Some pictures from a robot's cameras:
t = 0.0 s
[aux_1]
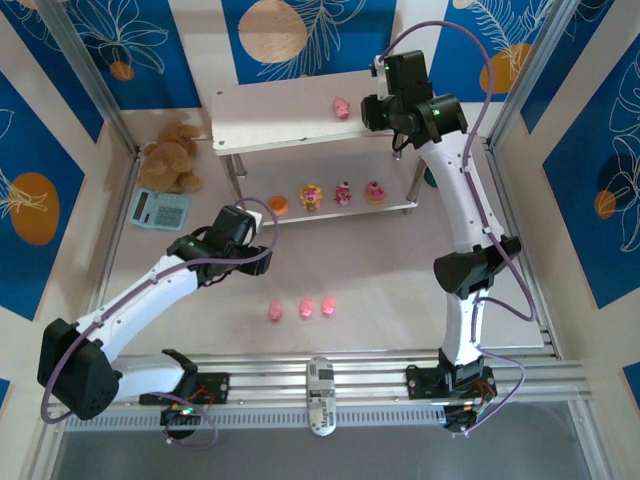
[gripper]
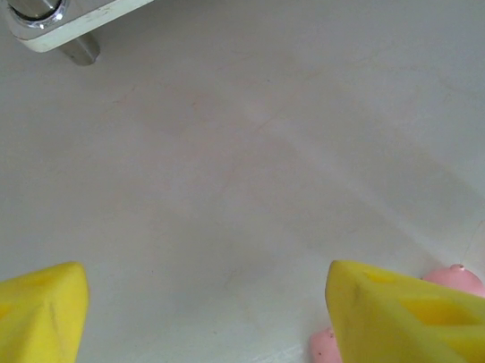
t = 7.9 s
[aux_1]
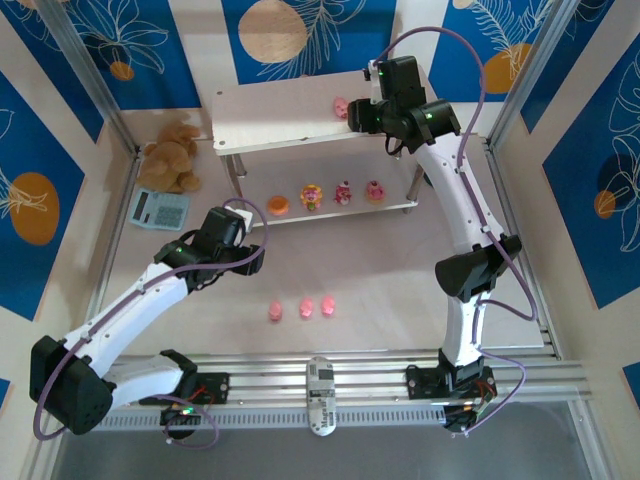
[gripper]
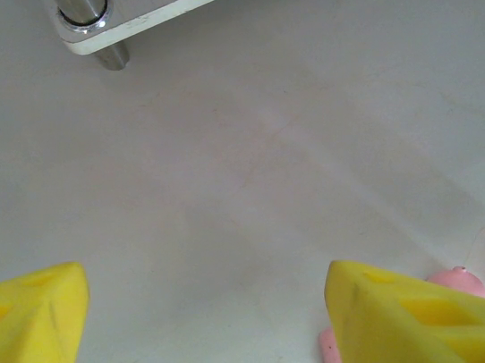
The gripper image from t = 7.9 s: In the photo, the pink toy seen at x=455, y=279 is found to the right of the gripper.
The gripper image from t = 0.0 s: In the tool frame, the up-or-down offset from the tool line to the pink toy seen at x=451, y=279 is 3.4 inches down.
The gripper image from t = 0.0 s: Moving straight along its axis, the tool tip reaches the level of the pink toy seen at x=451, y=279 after 3.3 inches.
